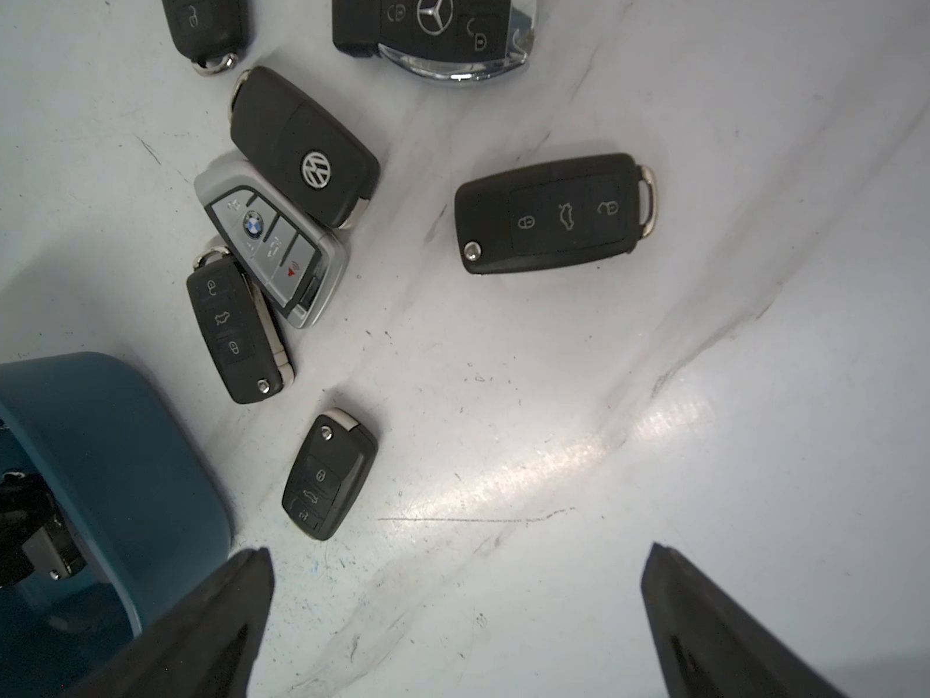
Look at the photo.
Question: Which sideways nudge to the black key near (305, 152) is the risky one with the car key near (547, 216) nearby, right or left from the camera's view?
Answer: right

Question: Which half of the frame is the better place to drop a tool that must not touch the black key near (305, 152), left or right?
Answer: right

